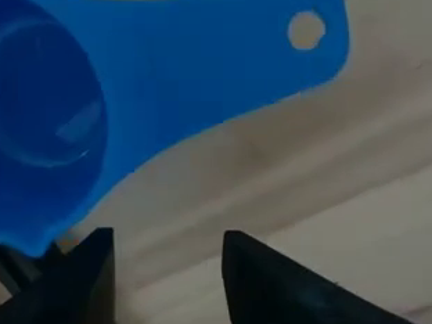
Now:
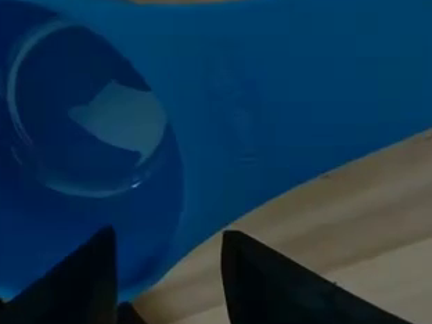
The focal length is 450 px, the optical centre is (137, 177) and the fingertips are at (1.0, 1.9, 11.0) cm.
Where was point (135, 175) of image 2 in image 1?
[79, 148]
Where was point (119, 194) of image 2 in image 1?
[66, 164]
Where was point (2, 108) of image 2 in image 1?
out of view
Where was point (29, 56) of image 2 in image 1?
[0, 46]
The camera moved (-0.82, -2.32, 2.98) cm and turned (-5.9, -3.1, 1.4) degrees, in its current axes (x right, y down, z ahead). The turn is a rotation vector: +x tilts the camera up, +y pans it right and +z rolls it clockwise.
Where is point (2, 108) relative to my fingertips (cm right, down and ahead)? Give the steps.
Match in image 1: out of view, so can't triangulate
Depth ≈ 13.3 cm
Right of the camera = (x - centre x) * depth / focal length = (2 - 137) * 13.3 / 450 = -4.0 cm
Down from the camera = (y - centre y) * depth / focal length = (108 - 177) * 13.3 / 450 = -2.0 cm
Offset = (right, down, depth) - fingertips = (-4.0, -2.0, 13.3) - (1.0, 1.9, 11.0) = (-5.0, -3.9, 2.3) cm
Is that point where the fingertips would close? no
